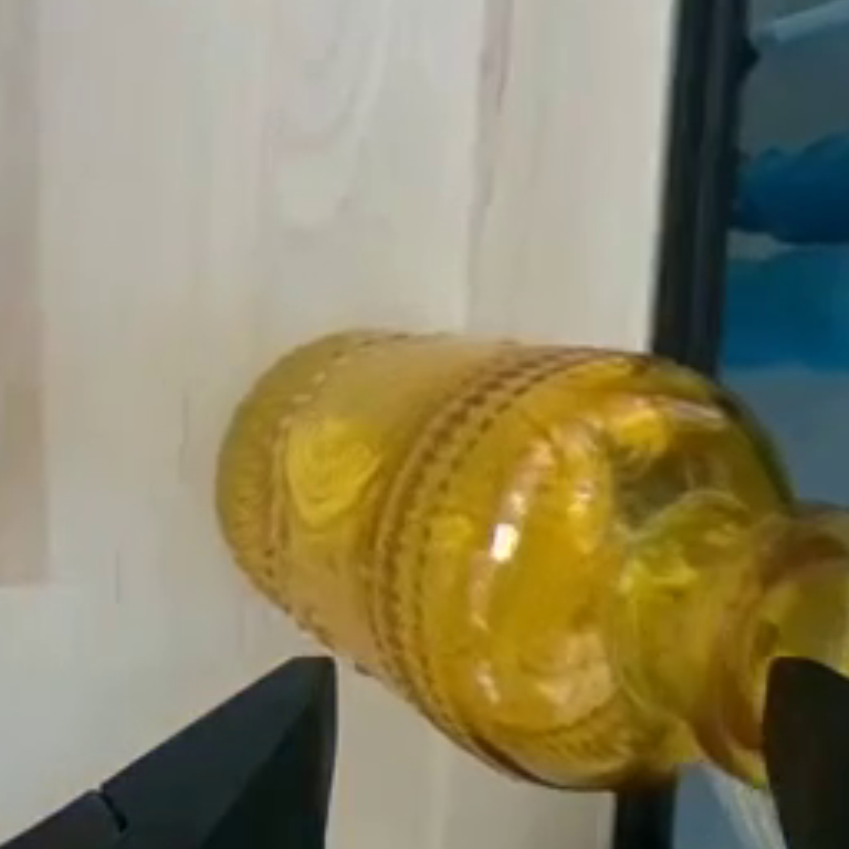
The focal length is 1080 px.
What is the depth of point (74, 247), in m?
0.191
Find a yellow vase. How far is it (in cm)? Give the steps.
Location: (509, 512)
Edges: (437, 727), (699, 376)
Span in the image = √((699 - 437)² + (727 - 376)²) = 438 px
Actual span ≈ 5.9 cm
Depth = focal length × actual span / span in the image = 1080 × 5.9 / 438 = 14.5 cm
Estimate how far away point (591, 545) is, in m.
0.131
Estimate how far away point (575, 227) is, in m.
0.243
